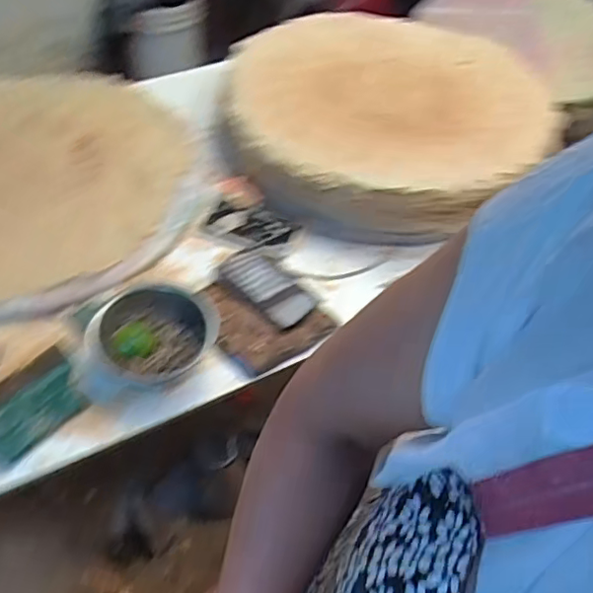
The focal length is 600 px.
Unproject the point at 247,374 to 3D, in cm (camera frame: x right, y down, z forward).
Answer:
(-6.9, 10.9, 83.5)

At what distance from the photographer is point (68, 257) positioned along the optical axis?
3.514ft

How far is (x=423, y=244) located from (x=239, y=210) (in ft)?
1.050

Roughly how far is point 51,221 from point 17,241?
0.240 ft

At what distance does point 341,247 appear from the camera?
1.002 metres

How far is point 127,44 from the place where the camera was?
234.5cm

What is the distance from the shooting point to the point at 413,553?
26.5cm

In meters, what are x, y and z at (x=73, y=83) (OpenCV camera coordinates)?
(-0.453, -0.433, 1.204)

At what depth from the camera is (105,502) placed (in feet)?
4.247

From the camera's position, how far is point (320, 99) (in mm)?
1112

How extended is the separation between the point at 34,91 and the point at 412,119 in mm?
711

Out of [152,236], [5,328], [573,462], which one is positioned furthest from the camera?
[152,236]

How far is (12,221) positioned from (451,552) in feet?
3.282

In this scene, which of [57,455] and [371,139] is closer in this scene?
[57,455]

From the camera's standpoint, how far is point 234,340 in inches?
33.71

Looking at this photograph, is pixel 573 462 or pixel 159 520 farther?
pixel 159 520

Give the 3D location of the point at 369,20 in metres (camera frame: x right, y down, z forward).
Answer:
(0.155, -0.588, 1.275)

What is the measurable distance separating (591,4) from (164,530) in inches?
82.31

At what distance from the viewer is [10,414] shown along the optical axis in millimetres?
774

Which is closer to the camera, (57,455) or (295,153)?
(57,455)

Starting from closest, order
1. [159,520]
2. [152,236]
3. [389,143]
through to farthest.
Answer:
[152,236] → [389,143] → [159,520]

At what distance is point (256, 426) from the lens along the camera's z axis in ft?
4.484

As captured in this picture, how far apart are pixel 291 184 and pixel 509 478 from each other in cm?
77.9
